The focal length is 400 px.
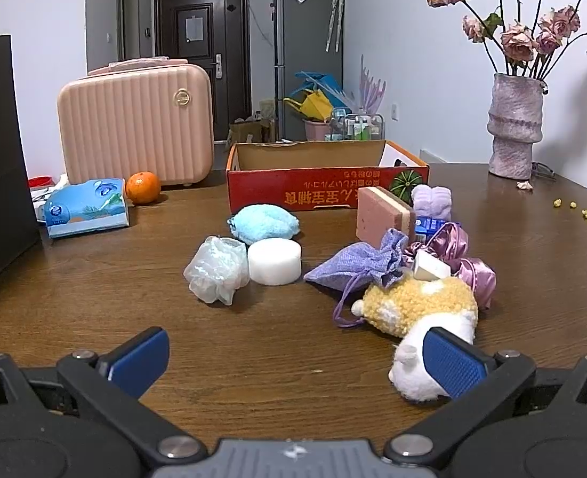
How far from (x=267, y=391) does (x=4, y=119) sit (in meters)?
0.505

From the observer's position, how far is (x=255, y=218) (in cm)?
51.5

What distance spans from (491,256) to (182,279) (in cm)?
39.5

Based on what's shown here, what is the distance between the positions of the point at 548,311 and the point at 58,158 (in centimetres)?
320.4

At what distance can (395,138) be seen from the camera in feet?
6.997

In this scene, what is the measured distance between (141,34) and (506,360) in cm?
465.4

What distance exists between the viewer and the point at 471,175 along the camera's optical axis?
0.831 meters

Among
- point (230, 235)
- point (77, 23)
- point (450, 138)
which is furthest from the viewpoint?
point (77, 23)

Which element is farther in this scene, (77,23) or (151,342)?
(77,23)

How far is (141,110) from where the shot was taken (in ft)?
2.221

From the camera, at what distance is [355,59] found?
272.5 centimetres

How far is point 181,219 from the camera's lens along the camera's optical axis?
61.3 cm

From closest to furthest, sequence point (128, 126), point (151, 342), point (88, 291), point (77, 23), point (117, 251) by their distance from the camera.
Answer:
point (151, 342) < point (88, 291) < point (117, 251) < point (128, 126) < point (77, 23)

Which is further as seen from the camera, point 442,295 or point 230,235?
point 230,235

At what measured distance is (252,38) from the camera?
4505mm

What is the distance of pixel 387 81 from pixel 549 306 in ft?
6.744

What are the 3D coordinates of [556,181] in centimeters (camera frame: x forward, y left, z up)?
(82.1, -64.8, 13.8)

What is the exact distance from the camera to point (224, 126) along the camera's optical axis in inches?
194.34

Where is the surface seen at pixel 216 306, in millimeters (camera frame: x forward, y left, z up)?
(400, 79, -69)

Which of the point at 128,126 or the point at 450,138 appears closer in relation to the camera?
the point at 128,126

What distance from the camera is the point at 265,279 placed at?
0.431m

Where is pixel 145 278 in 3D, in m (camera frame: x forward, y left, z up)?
(0.451, 0.175, -0.047)

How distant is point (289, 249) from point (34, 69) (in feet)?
9.848
